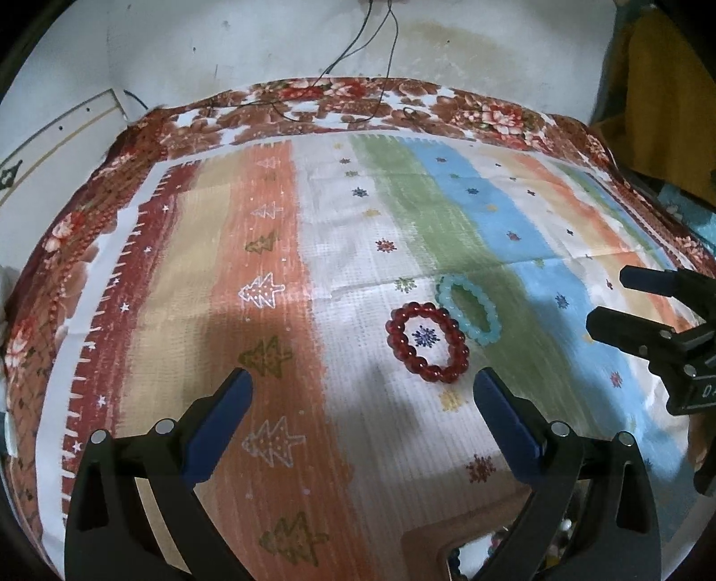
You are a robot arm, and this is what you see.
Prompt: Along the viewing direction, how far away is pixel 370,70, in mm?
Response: 713 mm.

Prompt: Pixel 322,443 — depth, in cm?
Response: 16.2 cm.

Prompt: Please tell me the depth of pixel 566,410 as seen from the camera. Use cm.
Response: 18.0 cm.

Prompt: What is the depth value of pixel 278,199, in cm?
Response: 34.0 cm.

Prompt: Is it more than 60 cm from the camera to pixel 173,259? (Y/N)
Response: N.

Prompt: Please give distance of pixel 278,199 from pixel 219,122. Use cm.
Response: 45.6 cm.

